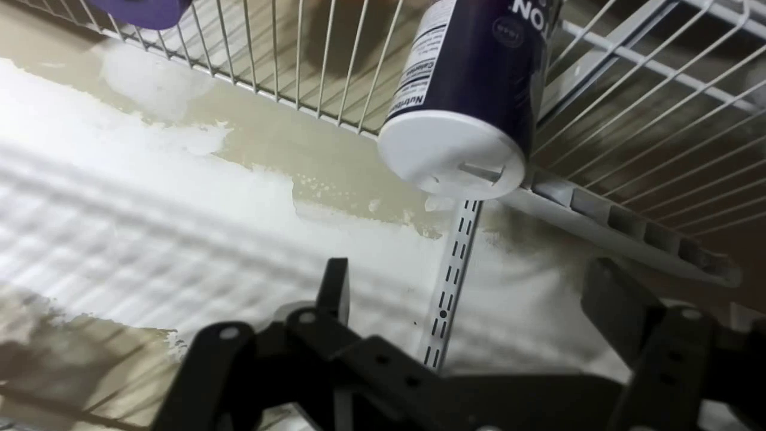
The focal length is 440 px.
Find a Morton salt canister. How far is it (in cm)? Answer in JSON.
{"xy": [458, 127], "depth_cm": 21.5}
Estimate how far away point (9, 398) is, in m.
0.404
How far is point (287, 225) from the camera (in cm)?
50.5
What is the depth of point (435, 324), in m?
0.500
